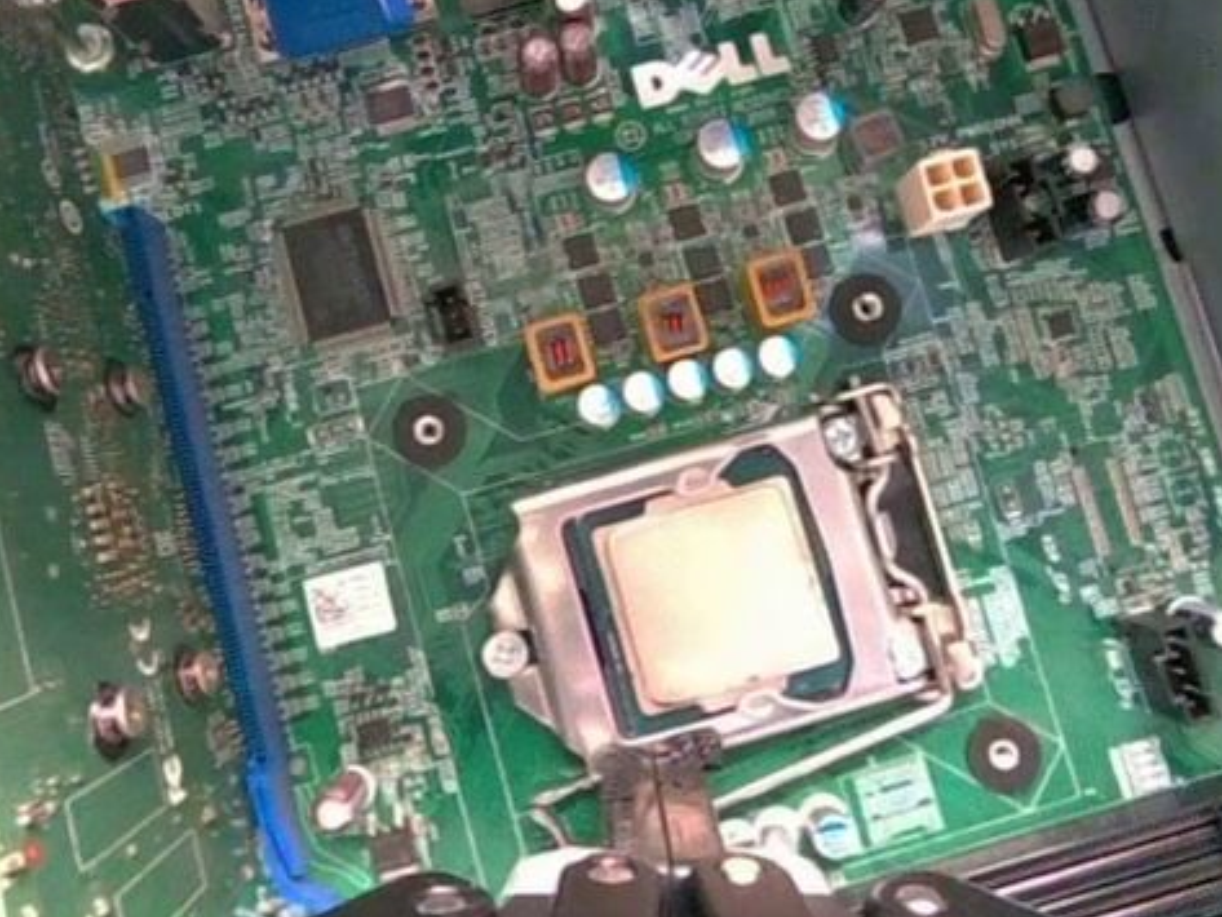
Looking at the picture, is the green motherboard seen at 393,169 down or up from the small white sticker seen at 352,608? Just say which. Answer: up
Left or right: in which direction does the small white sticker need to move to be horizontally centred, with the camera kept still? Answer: right
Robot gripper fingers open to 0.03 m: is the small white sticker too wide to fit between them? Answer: no
